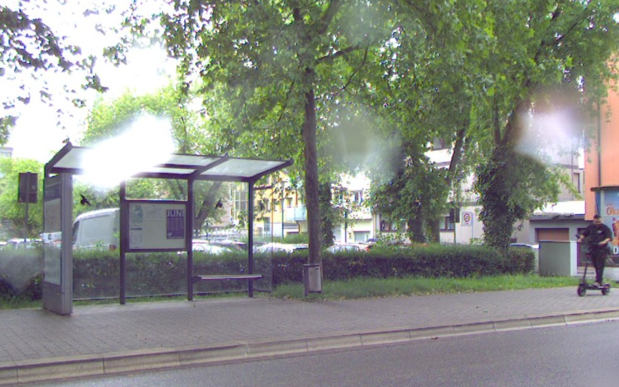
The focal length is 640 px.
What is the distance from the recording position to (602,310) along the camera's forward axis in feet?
44.2

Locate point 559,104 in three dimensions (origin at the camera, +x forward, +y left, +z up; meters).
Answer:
(18.72, -6.87, 2.35)

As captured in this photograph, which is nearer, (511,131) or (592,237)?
(592,237)

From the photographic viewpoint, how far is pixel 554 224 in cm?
3956

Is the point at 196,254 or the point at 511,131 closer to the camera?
the point at 196,254

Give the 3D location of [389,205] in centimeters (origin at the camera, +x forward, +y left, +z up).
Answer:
(2668, -322, -50)

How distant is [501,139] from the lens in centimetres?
2188

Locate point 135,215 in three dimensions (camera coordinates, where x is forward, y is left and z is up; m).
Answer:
(12.72, 3.53, -0.42)

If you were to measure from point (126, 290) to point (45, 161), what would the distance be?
4074mm

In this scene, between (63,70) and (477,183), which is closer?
(63,70)

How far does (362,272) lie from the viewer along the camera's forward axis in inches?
734

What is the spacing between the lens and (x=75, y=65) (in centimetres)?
1345

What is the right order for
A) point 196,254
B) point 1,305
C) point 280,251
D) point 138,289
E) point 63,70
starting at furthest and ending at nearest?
point 280,251, point 196,254, point 138,289, point 63,70, point 1,305

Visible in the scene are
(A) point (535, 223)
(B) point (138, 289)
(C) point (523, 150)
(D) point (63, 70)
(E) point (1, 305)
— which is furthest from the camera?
(A) point (535, 223)

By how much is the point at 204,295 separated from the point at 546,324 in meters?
6.52

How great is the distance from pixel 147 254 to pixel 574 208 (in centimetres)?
2970

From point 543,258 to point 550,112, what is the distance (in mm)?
5046

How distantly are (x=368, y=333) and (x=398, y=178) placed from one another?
57.5 feet

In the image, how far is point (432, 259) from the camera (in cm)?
2024

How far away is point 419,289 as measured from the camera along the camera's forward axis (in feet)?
49.8

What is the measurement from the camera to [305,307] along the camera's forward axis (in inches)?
464

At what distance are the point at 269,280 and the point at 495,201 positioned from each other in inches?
371

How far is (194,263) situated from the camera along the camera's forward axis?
15.6 m
